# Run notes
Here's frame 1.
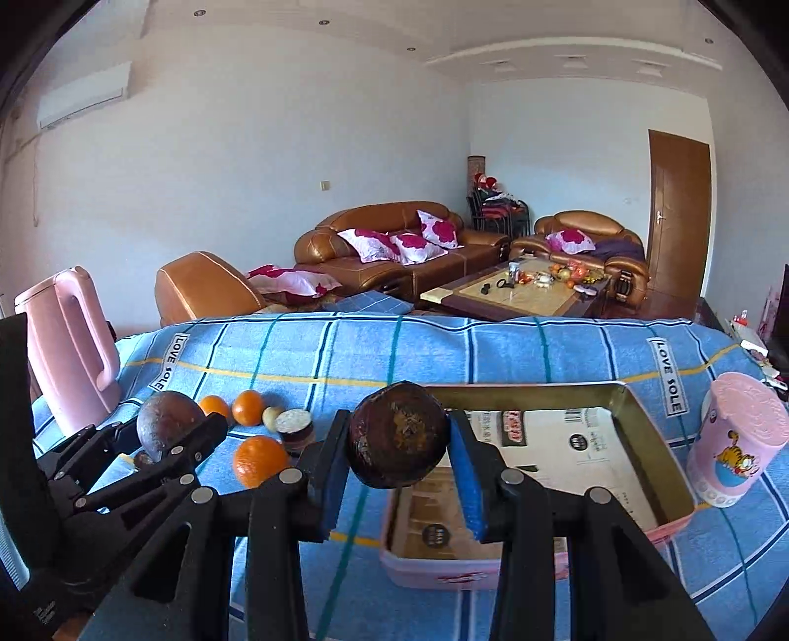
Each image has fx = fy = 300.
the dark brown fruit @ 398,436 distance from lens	10.0 centimeters
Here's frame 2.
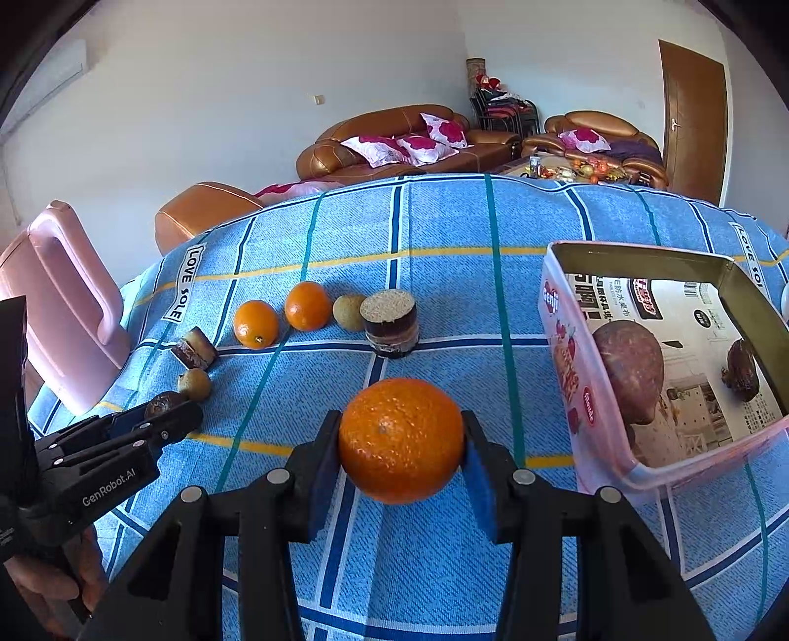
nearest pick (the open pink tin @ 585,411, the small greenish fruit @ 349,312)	The open pink tin
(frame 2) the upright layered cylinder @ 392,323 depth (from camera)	16.7 centimeters
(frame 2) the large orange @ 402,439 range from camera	9.1 centimeters
